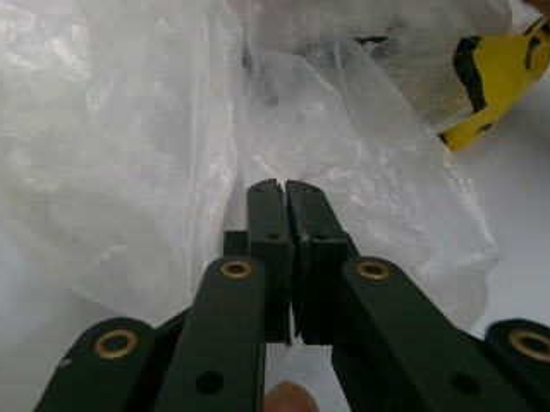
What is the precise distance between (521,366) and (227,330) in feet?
0.130

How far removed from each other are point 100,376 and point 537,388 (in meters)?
0.055

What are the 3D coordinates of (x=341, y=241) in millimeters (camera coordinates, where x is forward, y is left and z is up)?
(75, -13, -7)

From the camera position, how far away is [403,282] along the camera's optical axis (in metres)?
0.067

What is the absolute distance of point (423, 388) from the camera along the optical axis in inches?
1.83

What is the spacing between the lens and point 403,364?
0.164 ft

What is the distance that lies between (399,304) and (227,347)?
2.8 cm

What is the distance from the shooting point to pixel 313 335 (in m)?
0.080

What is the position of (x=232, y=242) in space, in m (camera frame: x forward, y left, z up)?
(0.086, 0.010, -0.009)

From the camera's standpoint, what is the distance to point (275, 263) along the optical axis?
7.6cm

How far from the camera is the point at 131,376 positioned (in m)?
0.048

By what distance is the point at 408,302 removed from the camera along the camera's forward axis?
0.201 ft

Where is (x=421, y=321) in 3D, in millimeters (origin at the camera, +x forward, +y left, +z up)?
(58, -22, -17)

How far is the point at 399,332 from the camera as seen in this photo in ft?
0.182

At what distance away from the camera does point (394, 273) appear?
0.069 meters
